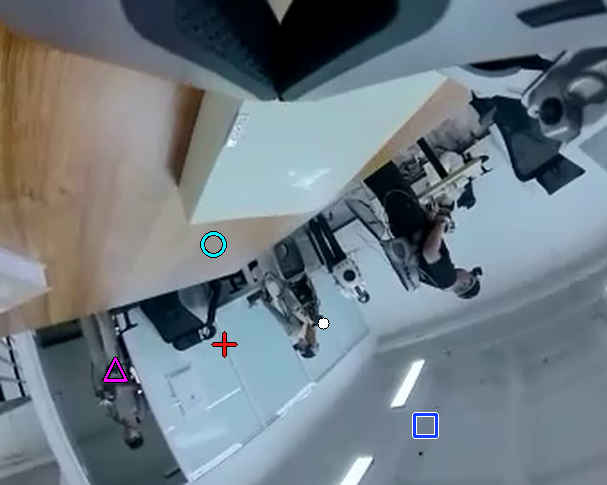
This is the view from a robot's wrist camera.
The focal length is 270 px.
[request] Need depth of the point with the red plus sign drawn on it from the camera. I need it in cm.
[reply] 307
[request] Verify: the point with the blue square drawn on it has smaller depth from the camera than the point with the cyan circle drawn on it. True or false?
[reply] False
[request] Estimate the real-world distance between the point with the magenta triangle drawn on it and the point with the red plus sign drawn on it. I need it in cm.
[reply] 127
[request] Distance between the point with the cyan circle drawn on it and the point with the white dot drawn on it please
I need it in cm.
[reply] 409
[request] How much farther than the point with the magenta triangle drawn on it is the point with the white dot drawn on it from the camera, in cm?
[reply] 222
